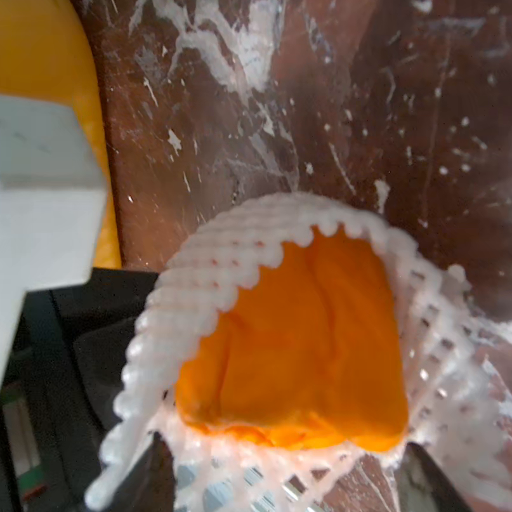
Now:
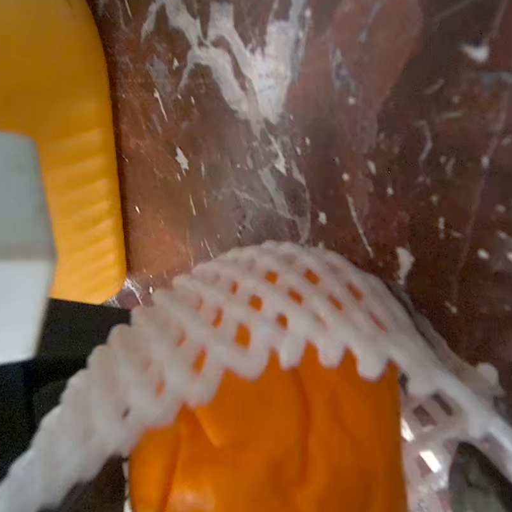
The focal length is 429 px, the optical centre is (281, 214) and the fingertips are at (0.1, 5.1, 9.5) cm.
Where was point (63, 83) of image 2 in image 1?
[56, 80]
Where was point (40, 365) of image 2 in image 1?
[75, 321]
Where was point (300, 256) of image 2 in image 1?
[293, 200]
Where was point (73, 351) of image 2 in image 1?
[108, 305]
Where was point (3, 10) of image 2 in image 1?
out of view
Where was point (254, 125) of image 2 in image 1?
[242, 96]
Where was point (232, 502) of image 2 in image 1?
[277, 375]
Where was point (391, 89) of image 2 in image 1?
[359, 45]
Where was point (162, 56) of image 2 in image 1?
[151, 46]
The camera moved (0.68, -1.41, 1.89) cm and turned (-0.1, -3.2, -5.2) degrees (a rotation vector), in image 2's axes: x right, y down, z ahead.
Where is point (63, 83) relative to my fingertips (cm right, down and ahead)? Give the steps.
Match in image 1: (56, 80)
Lens distortion: small
Corrected for the turn = (56, 80) rotated by (0.1, 3.2, 5.2) degrees = (98, 64)
Disparity in x = 98 − 63 = 35 px
Pixels from centre = 98 − 281 = -183 px
Depth = (focal length × move right − pixels from centre × move ahead) ÷ disparity = (429 × 0.68 − (-183) × 1.89) ÷ 35 = (291.72 − (-345.87)) ÷ 35 = 637.59 ÷ 35 = 18.2 cm
Right of the camera ≈ -9.3 cm
Down from the camera ≈ -5.2 cm
From the fingertips = (right, down, depth) − fingertips = (-9.3, -5.2, 18.2) − (0.1, 5.1, 9.5) = (-9.4, -10.3, 8.7) cm
Is that point where the fingertips would close? no
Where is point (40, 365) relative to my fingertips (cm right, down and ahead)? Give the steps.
Match in image 1: (75, 321)
Lens distortion: small
Corrected for the turn = (75, 321) rotated by (0.1, 3.2, 5.2) degrees = (95, 300)
Disparity in y = 300 − 365 = -65 px
Pixels from centre = 300 − 214 = 86 px
Depth = (focal length × move down − pixels from centre × move ahead) ÷ disparity = (429 × (-1.41) − 86 × 1.89) ÷ (-65) = (-604.89 − 162.54) ÷ (-65) = -767.43 ÷ (-65) = 11.8 cm
Right of the camera ≈ -6.6 cm
Down from the camera ≈ 3.9 cm
From the fingertips = (right, down, depth) − fingertips = (-6.6, 3.9, 11.8) − (0.1, 5.1, 9.5) = (-6.7, -1.2, 2.3) cm
Is that point where the fingertips would close? no
